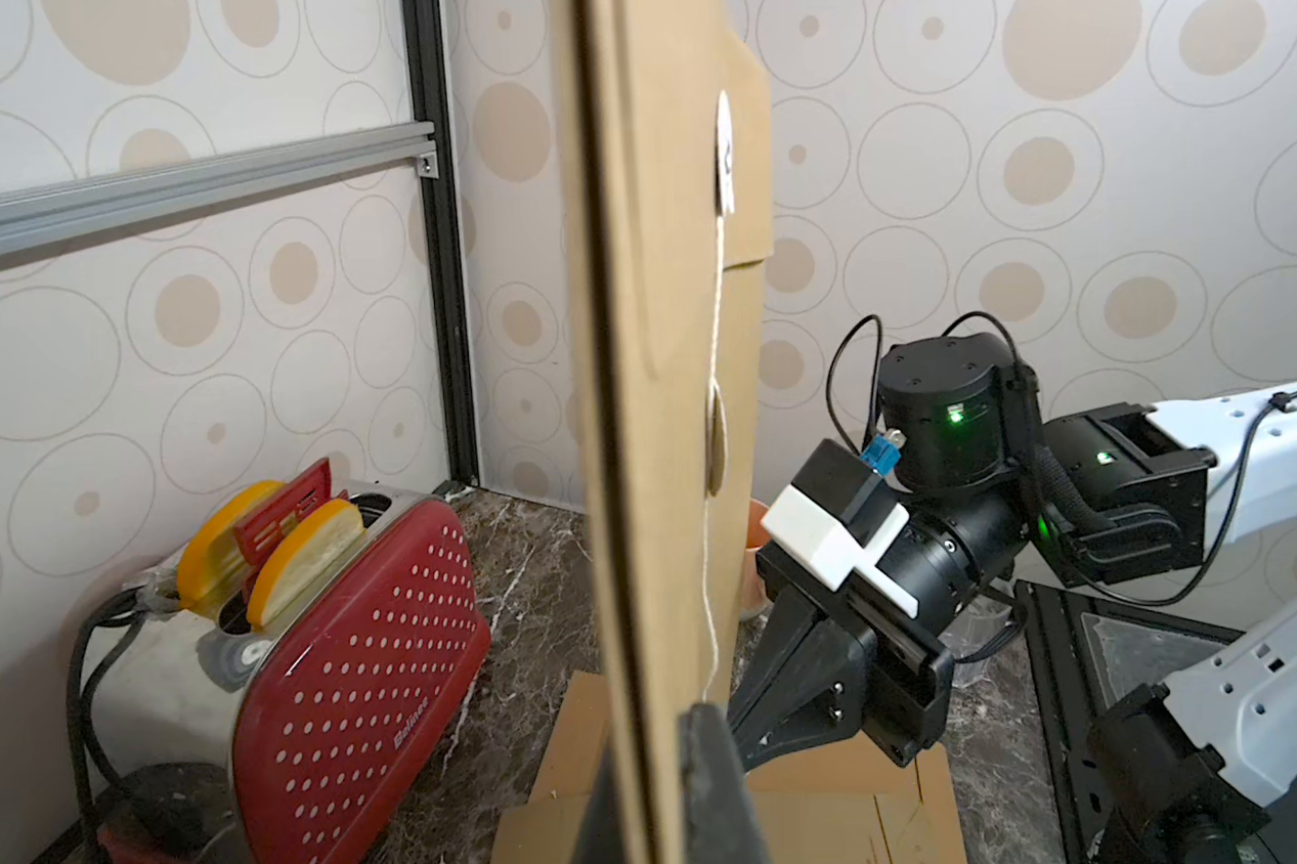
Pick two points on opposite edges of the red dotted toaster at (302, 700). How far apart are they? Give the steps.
Actual size ≈ 21.3 cm
Edges: (176, 614), (414, 776)
Size in pixels = sqrt((414 - 176)^2 + (776 - 614)^2) = 288 px
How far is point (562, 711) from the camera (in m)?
0.62
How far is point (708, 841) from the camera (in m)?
0.07
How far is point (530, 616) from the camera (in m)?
0.72
